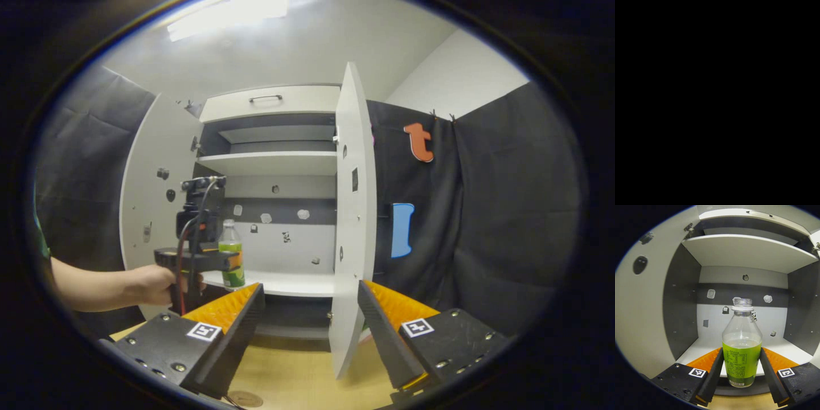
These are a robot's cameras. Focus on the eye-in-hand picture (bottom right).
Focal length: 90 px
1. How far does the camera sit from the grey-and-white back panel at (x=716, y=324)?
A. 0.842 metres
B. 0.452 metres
B.
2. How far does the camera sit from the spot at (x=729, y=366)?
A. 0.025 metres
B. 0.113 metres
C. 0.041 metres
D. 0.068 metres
B.
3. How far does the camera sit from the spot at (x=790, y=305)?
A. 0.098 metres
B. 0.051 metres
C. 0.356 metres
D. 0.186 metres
C.
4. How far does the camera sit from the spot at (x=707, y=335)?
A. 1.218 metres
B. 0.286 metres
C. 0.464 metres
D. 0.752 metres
C.
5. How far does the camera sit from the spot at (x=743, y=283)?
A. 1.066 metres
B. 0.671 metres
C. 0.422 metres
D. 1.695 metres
C.
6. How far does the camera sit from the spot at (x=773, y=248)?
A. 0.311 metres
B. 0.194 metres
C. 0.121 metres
B.
